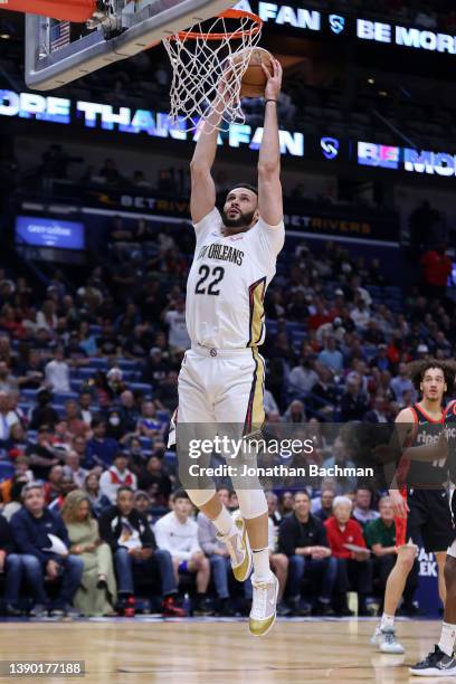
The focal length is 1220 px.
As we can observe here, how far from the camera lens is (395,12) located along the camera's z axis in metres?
23.5

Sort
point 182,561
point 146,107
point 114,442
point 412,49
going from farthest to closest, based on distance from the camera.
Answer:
point 412,49
point 146,107
point 114,442
point 182,561

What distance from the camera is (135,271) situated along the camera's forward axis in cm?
2195

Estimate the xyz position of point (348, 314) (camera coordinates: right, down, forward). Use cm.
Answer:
(223, -51, 2266)

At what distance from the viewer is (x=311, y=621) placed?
12.5 metres

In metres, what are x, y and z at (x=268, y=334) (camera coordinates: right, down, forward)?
(0.72, -0.13, 21.50)

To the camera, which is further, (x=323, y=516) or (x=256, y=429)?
(x=323, y=516)

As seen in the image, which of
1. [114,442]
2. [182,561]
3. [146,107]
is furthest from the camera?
[146,107]

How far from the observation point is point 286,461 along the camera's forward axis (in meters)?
13.5

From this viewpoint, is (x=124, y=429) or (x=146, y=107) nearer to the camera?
(x=124, y=429)

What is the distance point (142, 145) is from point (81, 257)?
8.75ft

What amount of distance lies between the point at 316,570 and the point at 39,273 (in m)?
10.0

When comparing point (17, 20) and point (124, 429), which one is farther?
point (17, 20)

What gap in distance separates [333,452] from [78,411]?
3.34 meters

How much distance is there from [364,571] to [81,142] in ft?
45.6

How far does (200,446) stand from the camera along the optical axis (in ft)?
23.3

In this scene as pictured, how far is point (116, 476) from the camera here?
14.1m

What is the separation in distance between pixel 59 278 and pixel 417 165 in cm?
774

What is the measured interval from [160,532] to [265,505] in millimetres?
6366

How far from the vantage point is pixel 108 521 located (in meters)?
12.9

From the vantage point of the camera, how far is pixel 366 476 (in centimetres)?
1391

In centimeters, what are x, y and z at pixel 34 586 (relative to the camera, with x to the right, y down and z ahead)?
(-193, 244, 1219)

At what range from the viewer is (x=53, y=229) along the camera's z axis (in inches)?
901
